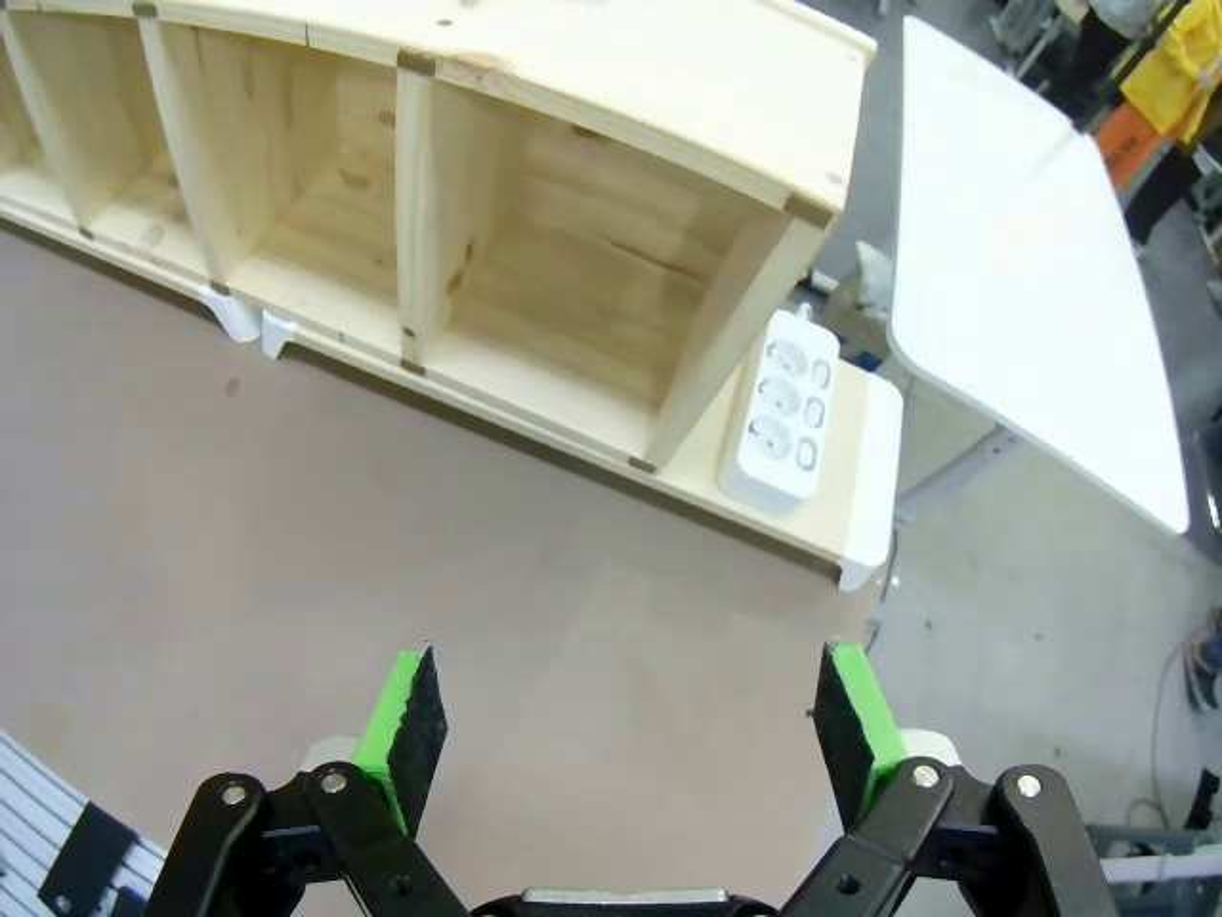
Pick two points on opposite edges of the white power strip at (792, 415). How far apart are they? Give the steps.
Actual size ≈ 7.5 cm
Endpoints: (738, 402), (827, 424)
Apparent size = √((827 − 738)² + (424 − 402)²) = 92 px
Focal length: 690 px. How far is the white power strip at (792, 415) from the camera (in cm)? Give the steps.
Depth = focal length × actual size ÷ apparent size = 690 × 7.5 ÷ 92 = 56.2 cm
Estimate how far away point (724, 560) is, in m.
0.570
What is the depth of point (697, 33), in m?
0.316
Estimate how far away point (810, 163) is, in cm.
28.5
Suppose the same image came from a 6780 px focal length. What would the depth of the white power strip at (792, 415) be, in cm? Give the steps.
Depth = focal length × actual size ÷ apparent size = 6780 × 7.5 ÷ 92 = 552.7 cm
